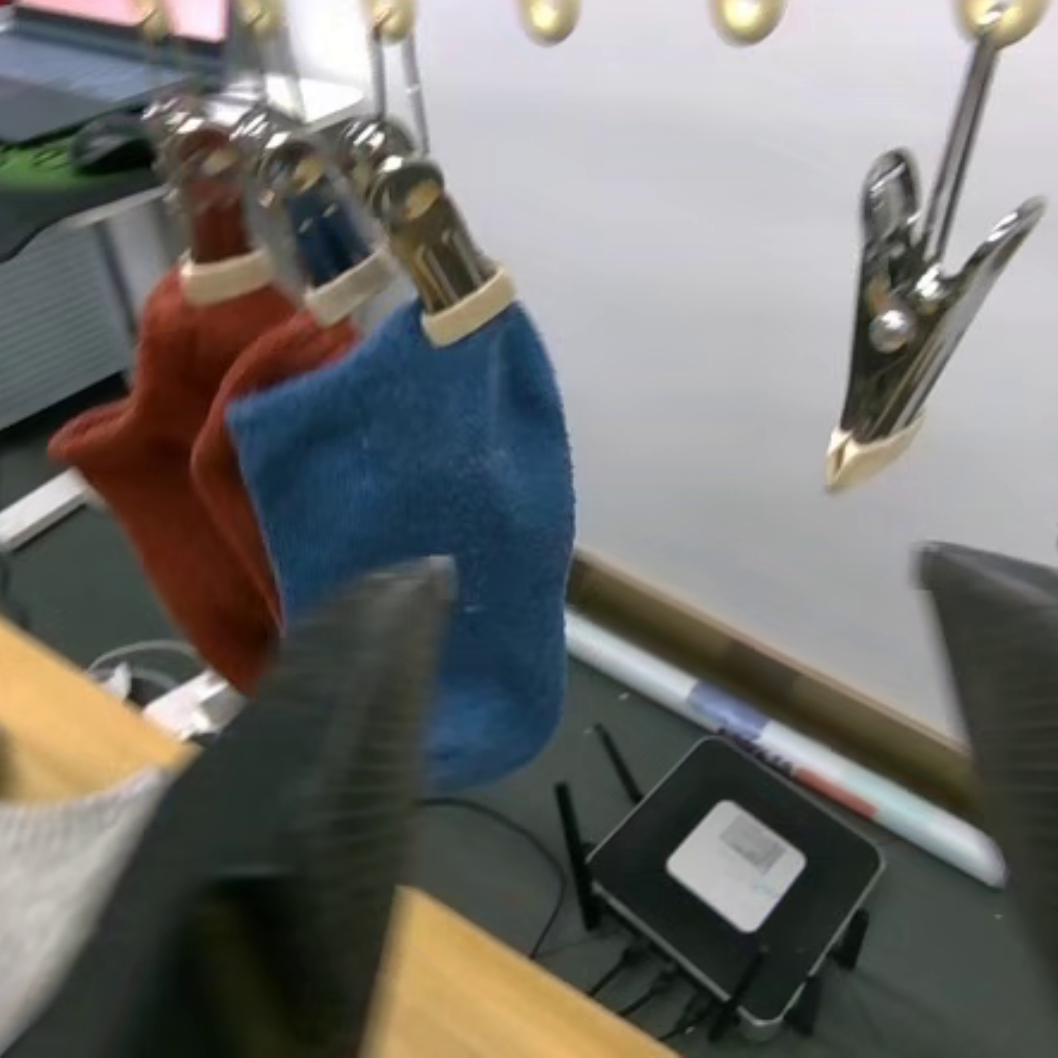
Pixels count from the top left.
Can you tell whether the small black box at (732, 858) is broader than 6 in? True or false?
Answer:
True
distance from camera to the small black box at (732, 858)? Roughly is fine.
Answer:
37 in
